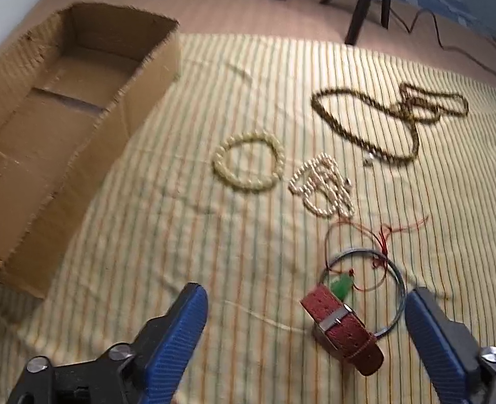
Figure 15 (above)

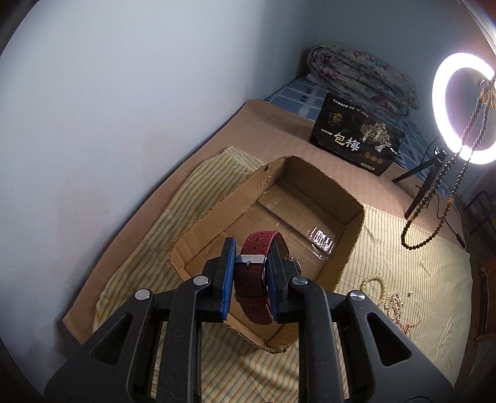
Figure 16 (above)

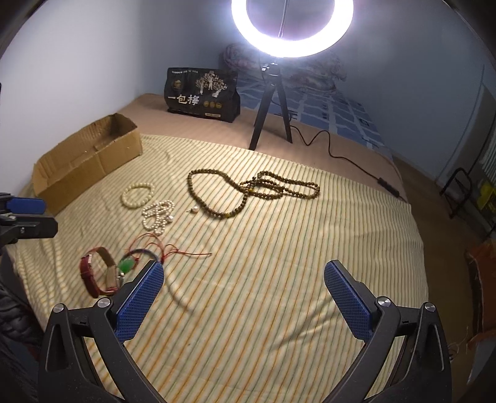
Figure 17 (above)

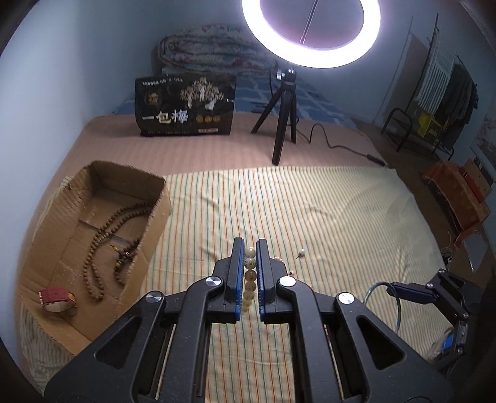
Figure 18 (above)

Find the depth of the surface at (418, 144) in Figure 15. ~285 mm
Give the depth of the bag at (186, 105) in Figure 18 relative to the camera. ~380 mm
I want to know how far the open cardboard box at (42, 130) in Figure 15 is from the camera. ~250 mm
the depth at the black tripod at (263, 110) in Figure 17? ~375 mm
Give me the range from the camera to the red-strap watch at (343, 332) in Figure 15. ~151 mm
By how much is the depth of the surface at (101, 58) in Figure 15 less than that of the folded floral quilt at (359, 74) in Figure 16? 477 mm
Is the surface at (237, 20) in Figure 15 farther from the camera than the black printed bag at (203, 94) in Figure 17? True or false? false
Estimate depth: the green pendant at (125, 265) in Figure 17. ~203 mm
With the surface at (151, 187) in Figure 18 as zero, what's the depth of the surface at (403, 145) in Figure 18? ~1264 mm
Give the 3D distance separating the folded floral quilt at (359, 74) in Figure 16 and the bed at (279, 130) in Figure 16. ~794 mm
